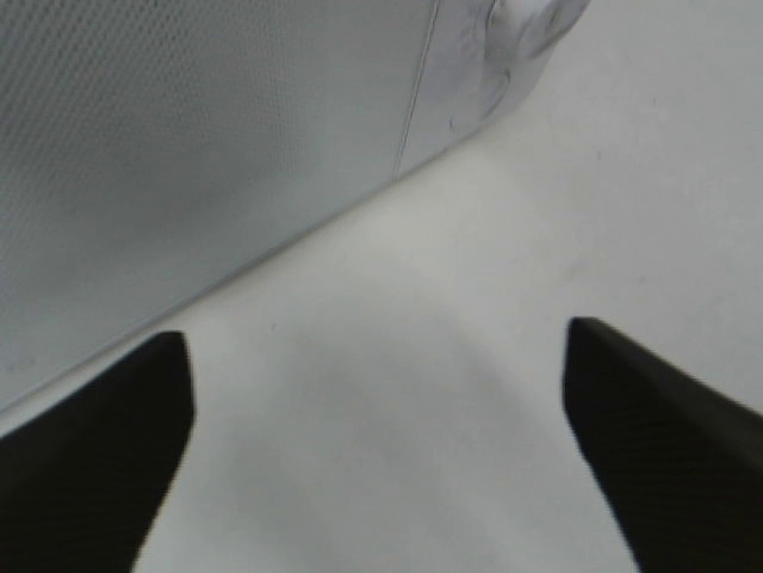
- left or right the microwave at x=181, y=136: Left.
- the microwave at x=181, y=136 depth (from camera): 0.163 m.
